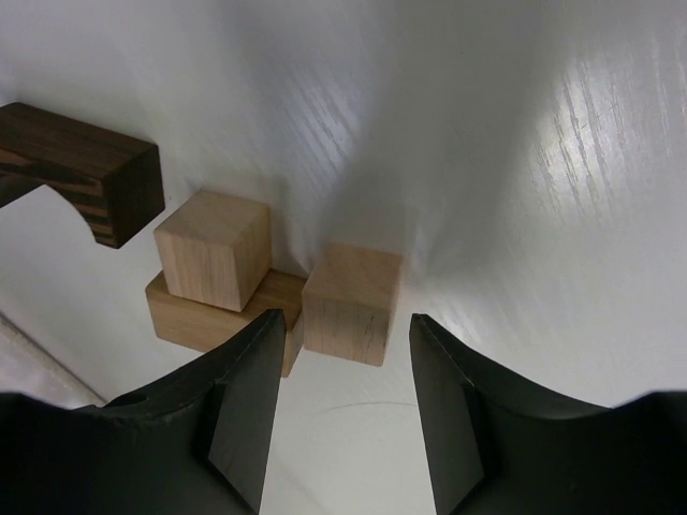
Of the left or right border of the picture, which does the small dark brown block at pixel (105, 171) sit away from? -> Right
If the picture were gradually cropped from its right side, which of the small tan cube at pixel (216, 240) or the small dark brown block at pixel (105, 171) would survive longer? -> The small dark brown block
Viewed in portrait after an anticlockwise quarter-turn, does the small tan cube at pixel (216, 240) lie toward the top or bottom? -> Bottom
